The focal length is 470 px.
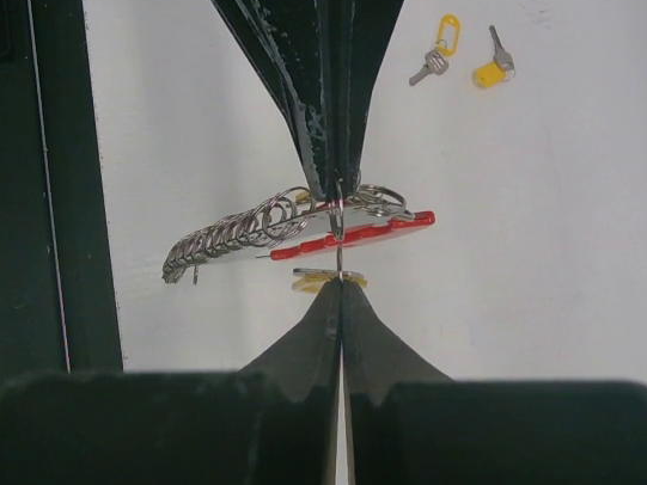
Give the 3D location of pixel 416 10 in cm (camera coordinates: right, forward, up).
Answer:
(9.6, 47.1, 23.9)

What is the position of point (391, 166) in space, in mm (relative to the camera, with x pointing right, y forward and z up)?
(65, 438, 72)

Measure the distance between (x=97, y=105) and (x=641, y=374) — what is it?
0.600m

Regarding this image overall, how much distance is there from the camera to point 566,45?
0.529 metres

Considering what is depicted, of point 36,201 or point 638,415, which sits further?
point 36,201

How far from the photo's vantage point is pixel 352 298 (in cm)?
12.4

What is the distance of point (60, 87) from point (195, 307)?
0.196 meters

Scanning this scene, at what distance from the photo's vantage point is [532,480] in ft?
0.094

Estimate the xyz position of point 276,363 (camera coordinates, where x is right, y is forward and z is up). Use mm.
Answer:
(-8, 83, -21)

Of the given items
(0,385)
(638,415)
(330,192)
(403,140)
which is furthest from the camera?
(403,140)

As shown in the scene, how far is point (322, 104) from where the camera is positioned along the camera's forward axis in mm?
129

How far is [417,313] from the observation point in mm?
427

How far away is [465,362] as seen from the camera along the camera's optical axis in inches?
17.14

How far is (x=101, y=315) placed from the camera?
1.143 ft

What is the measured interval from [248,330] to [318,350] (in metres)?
0.299

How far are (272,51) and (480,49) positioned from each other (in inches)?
17.24

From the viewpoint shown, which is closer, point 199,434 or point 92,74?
point 199,434

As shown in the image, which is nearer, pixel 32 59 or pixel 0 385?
pixel 0 385

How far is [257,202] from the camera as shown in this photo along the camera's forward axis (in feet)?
1.293

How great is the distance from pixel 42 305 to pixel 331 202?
27.1 centimetres

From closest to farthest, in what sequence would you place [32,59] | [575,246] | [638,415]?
[638,415]
[32,59]
[575,246]

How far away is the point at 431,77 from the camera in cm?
46.5

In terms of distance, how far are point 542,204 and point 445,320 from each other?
6.84 inches
